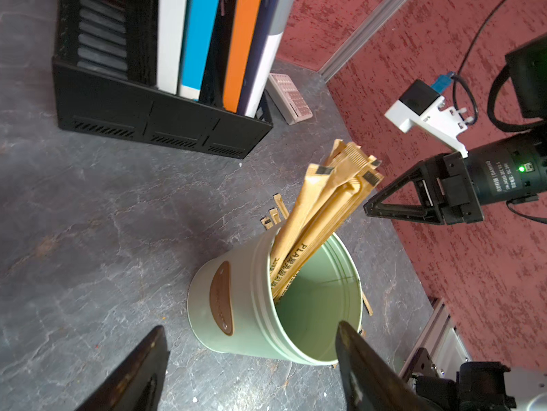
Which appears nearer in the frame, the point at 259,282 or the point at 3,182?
the point at 259,282

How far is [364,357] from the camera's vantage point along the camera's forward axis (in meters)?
0.08

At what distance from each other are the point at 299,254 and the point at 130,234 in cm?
19.4

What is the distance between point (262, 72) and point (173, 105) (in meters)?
0.11

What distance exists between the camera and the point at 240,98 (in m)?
0.29

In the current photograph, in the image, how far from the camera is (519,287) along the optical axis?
1.937 feet

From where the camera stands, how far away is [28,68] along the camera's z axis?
0.24 m

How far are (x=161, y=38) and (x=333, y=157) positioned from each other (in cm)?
18.6

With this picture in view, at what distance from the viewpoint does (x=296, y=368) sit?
1.061ft

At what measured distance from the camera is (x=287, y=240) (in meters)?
0.16

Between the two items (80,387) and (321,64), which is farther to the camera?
(321,64)

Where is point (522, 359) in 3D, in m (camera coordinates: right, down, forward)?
(0.582, 0.339, 0.606)

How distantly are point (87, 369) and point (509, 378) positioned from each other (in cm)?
52.8

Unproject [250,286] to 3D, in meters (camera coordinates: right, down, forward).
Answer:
(-0.018, 0.056, 0.168)

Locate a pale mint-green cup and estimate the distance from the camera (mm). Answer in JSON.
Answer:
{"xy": [245, 320], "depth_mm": 173}

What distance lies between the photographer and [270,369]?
0.30 metres

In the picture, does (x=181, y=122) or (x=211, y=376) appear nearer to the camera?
(x=211, y=376)

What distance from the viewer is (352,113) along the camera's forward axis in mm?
784
